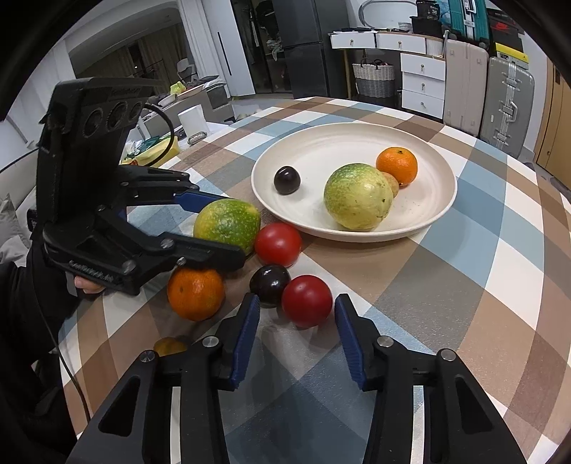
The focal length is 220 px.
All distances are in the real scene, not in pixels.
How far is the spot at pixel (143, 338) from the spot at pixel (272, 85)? approx. 2946 mm
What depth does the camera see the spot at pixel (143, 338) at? approx. 137 mm
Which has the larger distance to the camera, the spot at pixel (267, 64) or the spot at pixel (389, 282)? the spot at pixel (267, 64)
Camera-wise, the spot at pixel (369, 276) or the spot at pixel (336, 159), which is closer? the spot at pixel (369, 276)
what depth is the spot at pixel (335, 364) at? approx. 111 mm
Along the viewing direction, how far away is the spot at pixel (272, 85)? approx. 2191 mm
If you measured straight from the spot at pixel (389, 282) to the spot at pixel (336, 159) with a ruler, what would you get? approx. 161 mm
